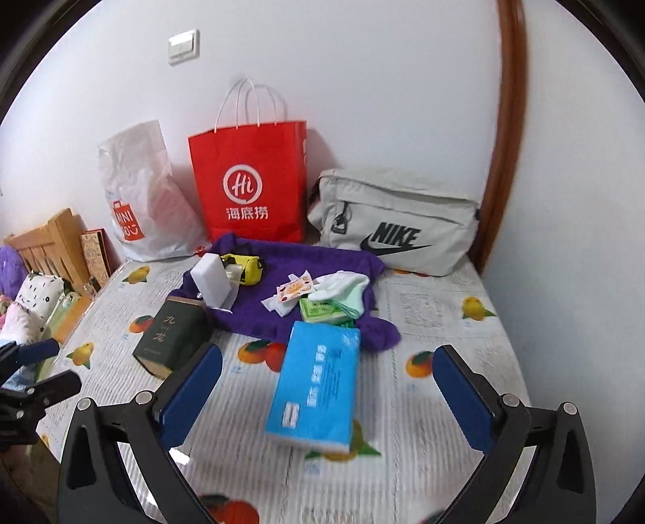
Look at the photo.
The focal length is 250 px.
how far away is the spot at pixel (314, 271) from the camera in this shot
489 mm
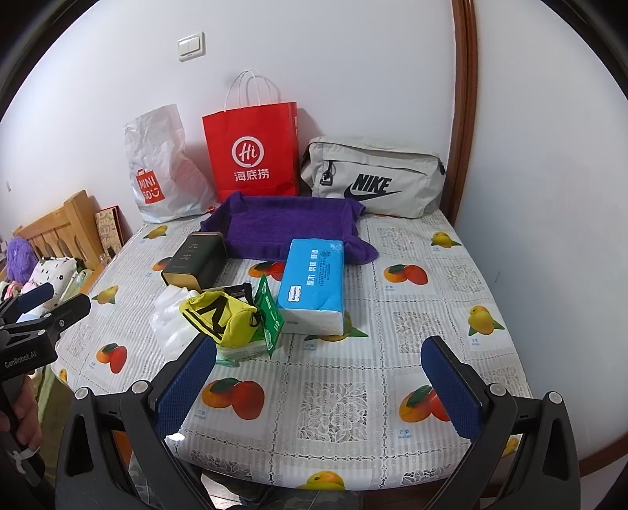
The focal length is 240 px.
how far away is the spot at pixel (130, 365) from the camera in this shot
273 mm
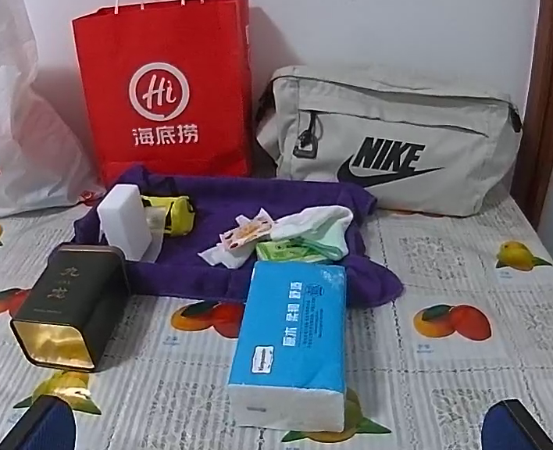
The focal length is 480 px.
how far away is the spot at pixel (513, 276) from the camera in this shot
527 mm
